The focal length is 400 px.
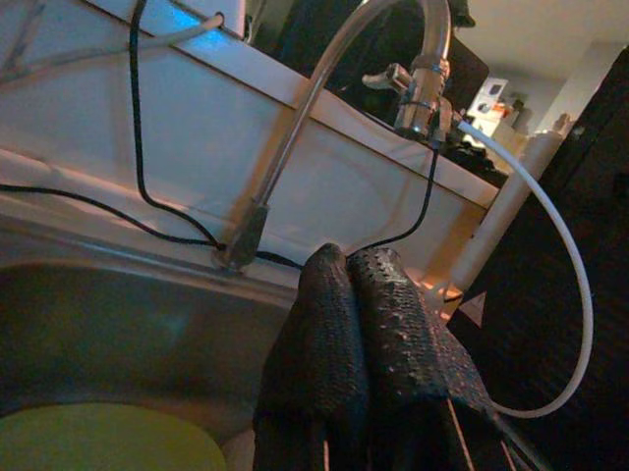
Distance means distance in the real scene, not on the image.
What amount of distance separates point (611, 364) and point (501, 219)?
0.21 meters

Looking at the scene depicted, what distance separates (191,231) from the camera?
0.47 m

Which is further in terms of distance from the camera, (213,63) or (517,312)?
(517,312)

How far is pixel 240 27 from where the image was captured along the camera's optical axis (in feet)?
1.21

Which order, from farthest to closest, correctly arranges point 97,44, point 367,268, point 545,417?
point 545,417, point 97,44, point 367,268

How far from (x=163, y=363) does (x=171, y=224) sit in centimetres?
15.4

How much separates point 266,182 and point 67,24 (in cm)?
22.2

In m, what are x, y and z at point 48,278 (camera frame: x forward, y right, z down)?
(0.337, -0.226, 0.033)

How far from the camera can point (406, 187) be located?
565mm

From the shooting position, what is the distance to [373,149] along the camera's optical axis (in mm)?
509

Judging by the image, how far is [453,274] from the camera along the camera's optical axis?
56.2 cm

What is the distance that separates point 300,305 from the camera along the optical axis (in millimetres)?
72

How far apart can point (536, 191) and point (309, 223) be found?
293mm

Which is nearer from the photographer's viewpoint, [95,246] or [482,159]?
[95,246]

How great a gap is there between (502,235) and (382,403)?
515mm

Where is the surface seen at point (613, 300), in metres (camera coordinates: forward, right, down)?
(0.390, 0.296, 0.061)

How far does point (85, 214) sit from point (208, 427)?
0.27m

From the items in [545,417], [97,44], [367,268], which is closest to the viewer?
[367,268]

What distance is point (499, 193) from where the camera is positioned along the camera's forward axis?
543 mm

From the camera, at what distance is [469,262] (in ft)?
1.78

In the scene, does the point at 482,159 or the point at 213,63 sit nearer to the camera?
the point at 213,63

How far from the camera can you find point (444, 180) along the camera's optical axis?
1.897 ft

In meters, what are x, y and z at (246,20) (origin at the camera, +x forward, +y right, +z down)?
(0.371, -0.065, -0.206)
